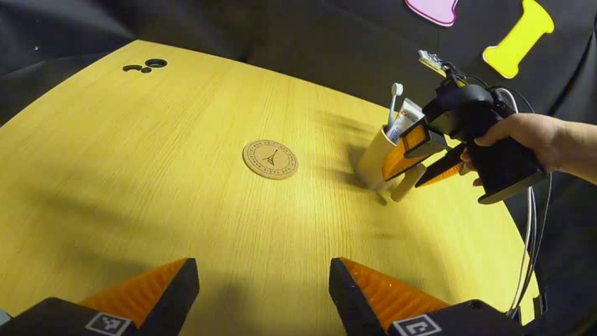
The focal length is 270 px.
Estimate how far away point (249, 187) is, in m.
0.346
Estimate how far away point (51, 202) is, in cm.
22.5
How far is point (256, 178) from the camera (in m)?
0.362
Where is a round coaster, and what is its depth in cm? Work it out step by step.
Location: (270, 157)
Opposite edges: (245, 146), (294, 171)
Size in pixels = √((294 - 245)² + (171 - 146)²) = 55 px
True size ≈ 8.6 cm
Depth = focal length × true size / size in pixels = 270 × 8.6 / 55 = 42.2 cm
